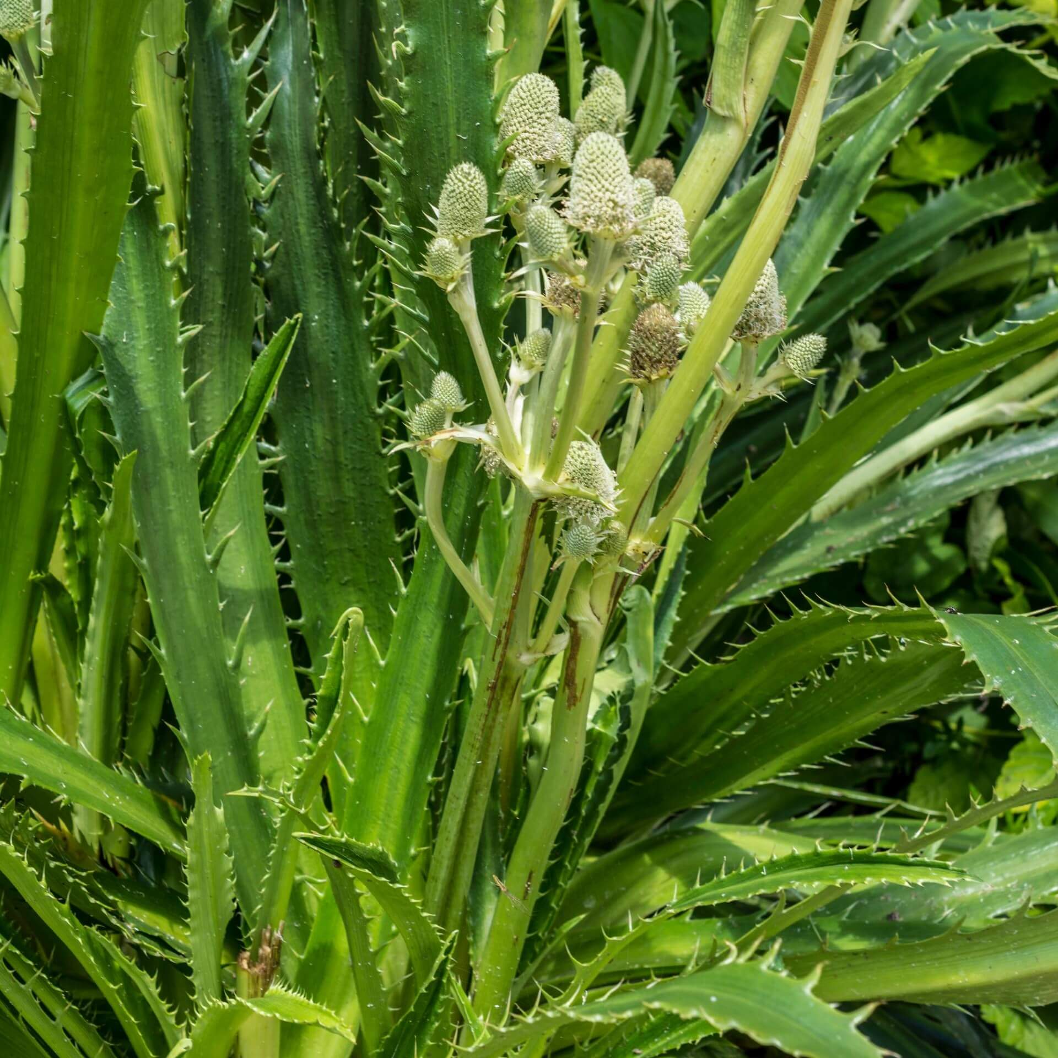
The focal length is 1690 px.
Please tell me the depth of the green stem located at x=544, y=808 as seen from the camera. Measure in centimeters. Return JSON. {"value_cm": 47.5}
